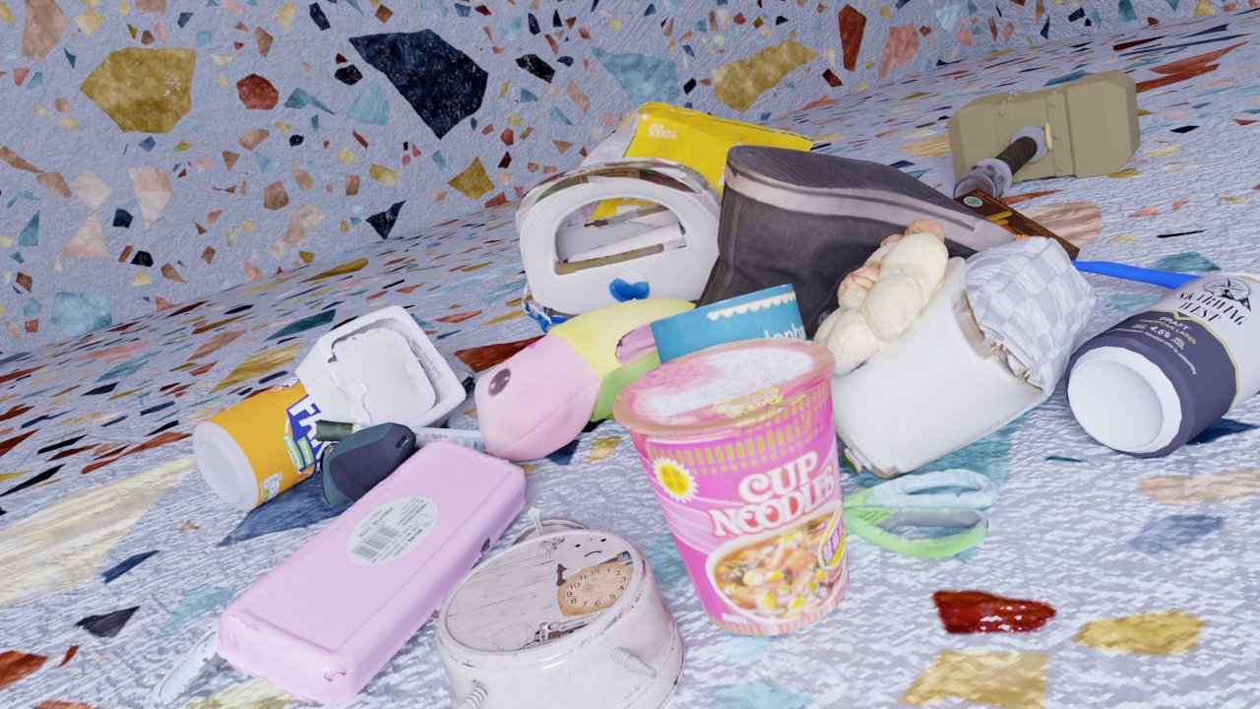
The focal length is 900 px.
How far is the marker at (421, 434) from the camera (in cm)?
67.7
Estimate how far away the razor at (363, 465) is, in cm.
61.9
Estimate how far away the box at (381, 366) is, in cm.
73.1
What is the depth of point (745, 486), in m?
0.355
